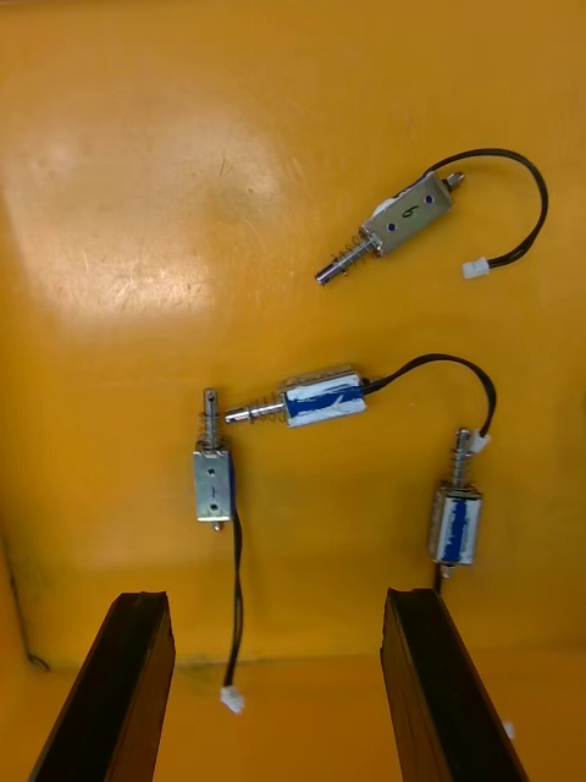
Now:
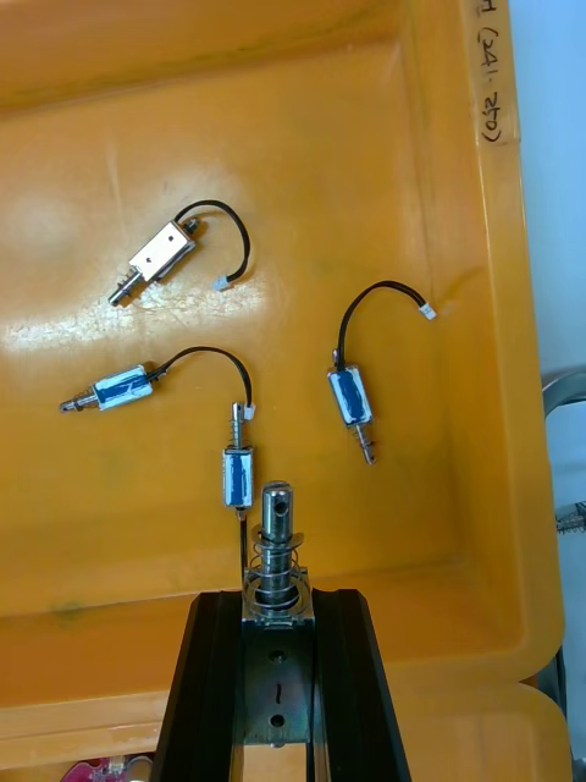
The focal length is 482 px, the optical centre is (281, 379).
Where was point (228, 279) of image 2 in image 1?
[491, 263]
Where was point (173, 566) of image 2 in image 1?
[339, 620]
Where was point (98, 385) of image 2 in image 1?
[290, 394]
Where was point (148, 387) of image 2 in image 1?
[361, 403]
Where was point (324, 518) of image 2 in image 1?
[540, 577]
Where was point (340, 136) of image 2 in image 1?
out of view
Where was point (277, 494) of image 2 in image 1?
moved
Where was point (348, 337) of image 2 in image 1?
out of view
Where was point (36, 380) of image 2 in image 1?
[191, 374]
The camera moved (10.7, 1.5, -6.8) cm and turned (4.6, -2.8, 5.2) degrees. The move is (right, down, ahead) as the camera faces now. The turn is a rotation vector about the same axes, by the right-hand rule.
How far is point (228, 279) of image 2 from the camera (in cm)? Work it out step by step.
Match in image 1: (491, 263)
Lens distortion: small
With the camera's turn undone = (491, 263) rotated by (-4.6, 2.8, -5.2) degrees = (506, 282)
Disparity in x = 506 − 228 = 278 px
Pixels from centre = 506 − 281 = 225 px
Depth = (focal length × move right − pixels from centre × move ahead) / disparity = (482 × 10.7 − 225 × (-6.8)) / 278 = (5157.4 − (-1530)) / 278 = 6687.4 / 278 = 24.1 cm
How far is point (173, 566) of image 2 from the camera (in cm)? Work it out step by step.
Match in image 1: (339, 620)
Lens distortion: small
With the camera's turn undone = (339, 620) rotated by (-4.6, 2.8, -5.2) degrees = (391, 665)
Disparity in x = 391 − 173 = 218 px
Pixels from centre = 391 − 281 = 110 px
Depth = (focal length × move right − pixels from centre × move ahead) / disparity = (482 × 10.7 − 110 × (-6.8)) / 218 = (5157.4 − (-748)) / 218 = 5905.4 / 218 = 27.1 cm
